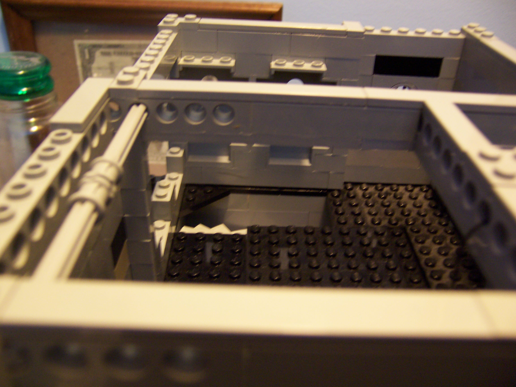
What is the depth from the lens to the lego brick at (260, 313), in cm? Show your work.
Opposite edges: (9, 304), (515, 316)
True size parallel to the image plane ≈ 6.7 cm
Apparent size = √((515 − 9)² + (316 − 304)²) = 506 px
Focal length ≈ 490 px
Distance from the camera = focal length × true size / apparent size = 490 × 6.7 / 506 = 6.5 cm
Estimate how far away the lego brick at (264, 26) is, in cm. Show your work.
Opposite edges: (199, 23), (346, 29)
True size parallel to the image plane ≈ 6.6 cm
Apparent size = √((346 − 199)² + (29 − 23)²) = 147 px
Distance from the camera = focal length × true size / apparent size = 490 × 6.6 / 147 = 22.0 cm
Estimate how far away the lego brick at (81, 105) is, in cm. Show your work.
Opposite edges: (107, 78), (61, 128)
True size parallel to the image plane ≈ 1.8 cm
Apparent size = √((107 − 61)² + (128 − 78)²) = 68 px
Distance from the camera = focal length × true size / apparent size = 490 × 1.8 / 68 = 13.0 cm
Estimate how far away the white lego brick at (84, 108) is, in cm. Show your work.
Opposite edges: (108, 78), (63, 128)
True size parallel to the image plane ≈ 1.8 cm
Apparent size = √((108 − 63)² + (128 − 78)²) = 67 px
Distance from the camera = focal length × true size / apparent size = 490 × 1.8 / 67 = 13.2 cm
